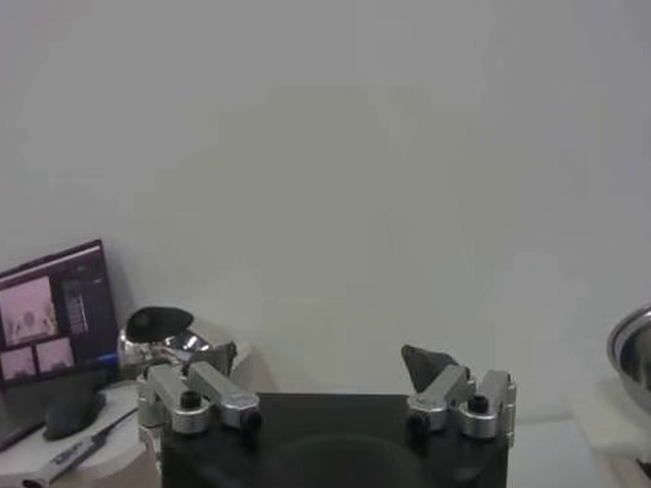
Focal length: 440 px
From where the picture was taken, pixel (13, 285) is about 35.9 inches away.
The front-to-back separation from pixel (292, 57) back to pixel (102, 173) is 5.1 inches.
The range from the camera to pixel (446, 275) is 26.5 inches.
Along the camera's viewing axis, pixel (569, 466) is 21.6 inches out.
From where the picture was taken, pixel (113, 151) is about 32.5 inches away.
